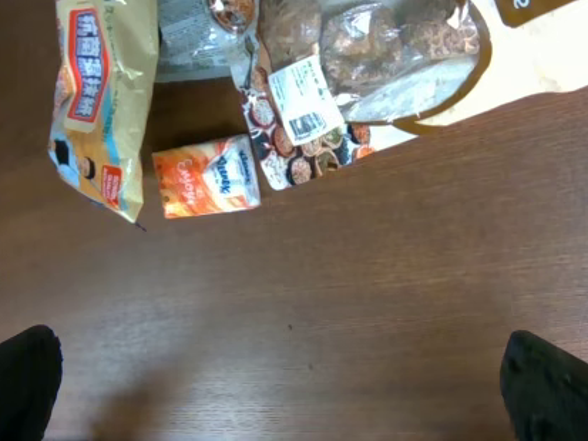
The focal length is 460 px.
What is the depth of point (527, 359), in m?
0.086
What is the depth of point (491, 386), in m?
0.299
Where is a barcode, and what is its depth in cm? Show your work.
Position in the image: (306, 125)
Edge pixels: (292, 131), (324, 119)
Size in the image = sqrt((324 - 292)^2 + (131 - 119)^2) = 34 px
Actual size: about 2.2 cm
Depth = focal length * actual size / size in the image = 460 * 2.2 / 34 = 29.8 cm
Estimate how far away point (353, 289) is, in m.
0.329
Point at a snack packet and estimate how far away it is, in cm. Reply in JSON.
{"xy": [399, 27], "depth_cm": 26.2}
